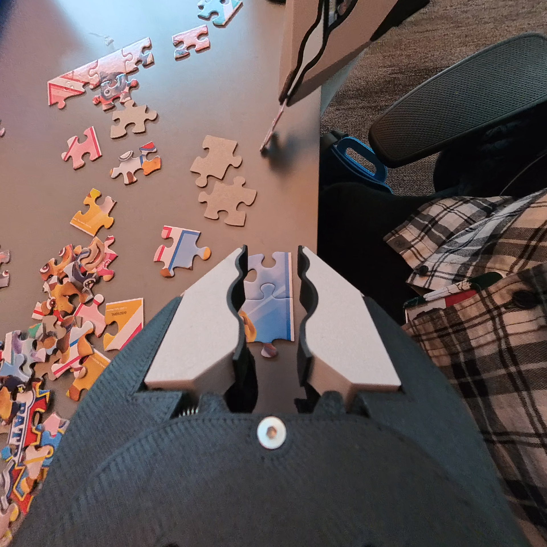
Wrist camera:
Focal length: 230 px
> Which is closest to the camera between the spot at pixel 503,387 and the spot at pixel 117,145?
spot at pixel 503,387
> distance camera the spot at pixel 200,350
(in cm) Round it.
7
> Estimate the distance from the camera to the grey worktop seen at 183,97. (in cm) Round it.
23
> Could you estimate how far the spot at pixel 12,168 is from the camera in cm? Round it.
25
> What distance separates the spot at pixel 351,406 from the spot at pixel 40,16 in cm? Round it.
55
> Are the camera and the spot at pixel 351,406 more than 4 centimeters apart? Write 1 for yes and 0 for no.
1
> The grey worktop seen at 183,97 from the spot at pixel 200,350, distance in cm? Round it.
26
